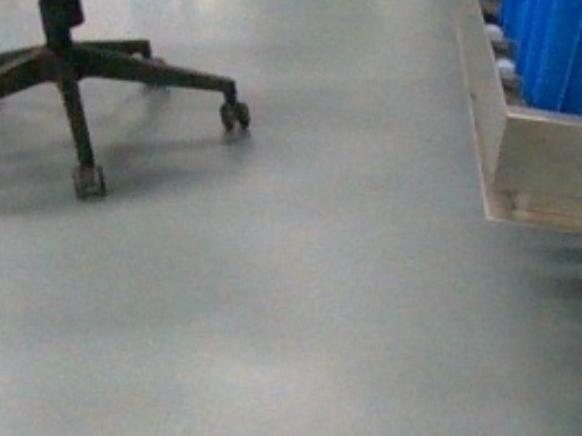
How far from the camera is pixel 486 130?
896mm

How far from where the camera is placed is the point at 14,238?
144.9 centimetres

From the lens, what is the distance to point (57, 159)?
172.7 cm

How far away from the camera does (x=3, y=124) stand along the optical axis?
6.276ft
